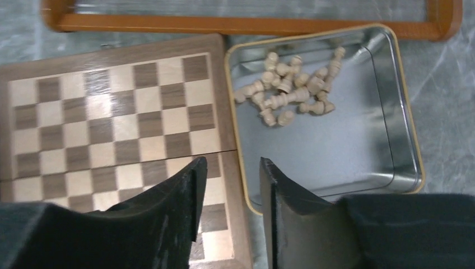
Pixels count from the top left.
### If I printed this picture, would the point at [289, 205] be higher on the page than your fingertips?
no

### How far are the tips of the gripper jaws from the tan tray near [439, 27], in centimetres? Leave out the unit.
31.4

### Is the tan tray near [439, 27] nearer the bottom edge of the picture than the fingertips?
no

